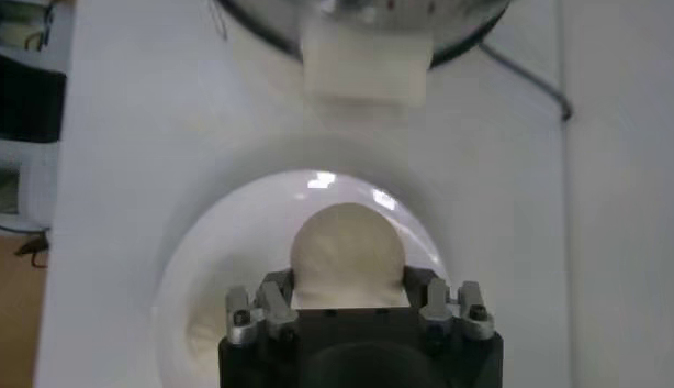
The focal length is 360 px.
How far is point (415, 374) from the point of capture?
125 mm

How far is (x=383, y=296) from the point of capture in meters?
0.221

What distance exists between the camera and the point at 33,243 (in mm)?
902

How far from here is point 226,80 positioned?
1.355 ft

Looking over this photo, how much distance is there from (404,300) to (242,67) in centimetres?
32.4

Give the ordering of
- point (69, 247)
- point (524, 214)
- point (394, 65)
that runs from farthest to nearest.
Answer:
point (524, 214), point (69, 247), point (394, 65)

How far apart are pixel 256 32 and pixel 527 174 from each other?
37.2 centimetres

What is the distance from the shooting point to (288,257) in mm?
395

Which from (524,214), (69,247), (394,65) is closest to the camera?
(394,65)

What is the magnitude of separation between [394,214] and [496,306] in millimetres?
176

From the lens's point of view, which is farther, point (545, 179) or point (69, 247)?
point (545, 179)

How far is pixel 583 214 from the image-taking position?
1.462 ft

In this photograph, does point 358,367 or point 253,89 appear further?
point 253,89

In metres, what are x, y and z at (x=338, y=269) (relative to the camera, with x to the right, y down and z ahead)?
(0.001, 0.046, 0.219)

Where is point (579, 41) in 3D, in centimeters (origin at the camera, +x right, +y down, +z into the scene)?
(31.0, -19.5, 45.8)

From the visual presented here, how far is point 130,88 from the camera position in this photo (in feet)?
1.298

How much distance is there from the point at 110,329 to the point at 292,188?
23.5 cm

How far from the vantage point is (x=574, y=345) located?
44.5cm

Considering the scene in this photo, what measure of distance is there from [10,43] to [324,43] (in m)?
1.154

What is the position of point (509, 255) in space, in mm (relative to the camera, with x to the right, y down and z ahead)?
(215, 76, 445)

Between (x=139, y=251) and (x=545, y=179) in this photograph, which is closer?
(x=139, y=251)

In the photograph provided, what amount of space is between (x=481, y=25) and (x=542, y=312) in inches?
14.28

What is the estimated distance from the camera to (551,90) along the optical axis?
1.561ft
